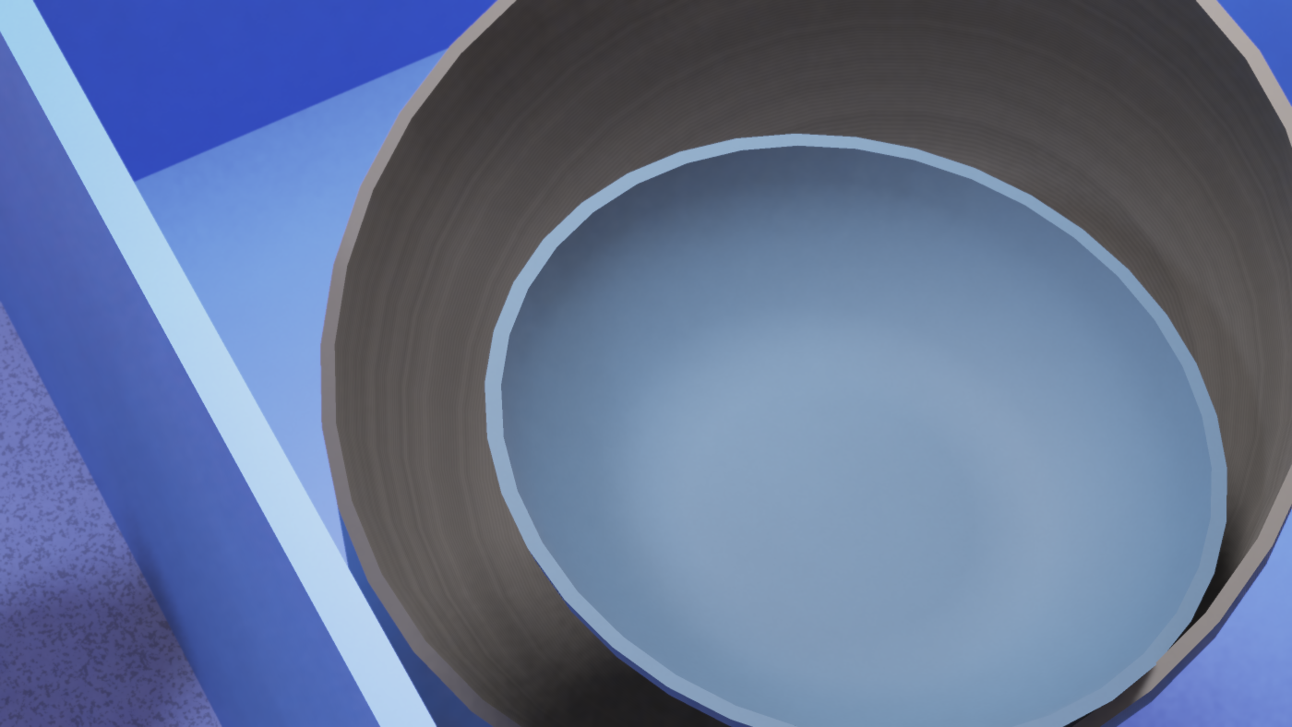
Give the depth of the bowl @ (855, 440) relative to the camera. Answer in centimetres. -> ~70.9 cm
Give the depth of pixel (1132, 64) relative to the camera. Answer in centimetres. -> ~73.4 cm
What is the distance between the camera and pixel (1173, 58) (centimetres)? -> ~72.3 cm
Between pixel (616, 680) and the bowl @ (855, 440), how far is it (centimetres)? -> ~7.0 cm
